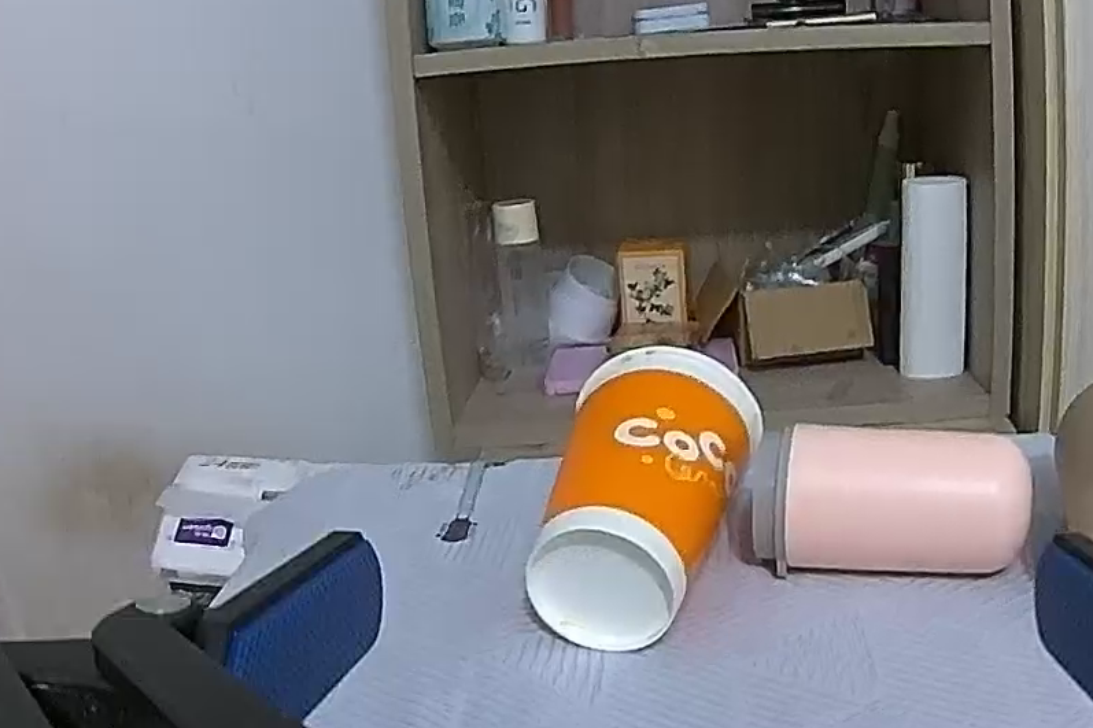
### If the robot picked up the pink tumbler at 839,499, which horizontal direction would it need to carry it to reach the orange paper cup at 665,431?
left

### Does the orange paper cup at 665,431 have a width below 5 in?
yes

### If the fingers spread to 1.8 in, is the pink tumbler at 839,499 narrow enough for them?
no

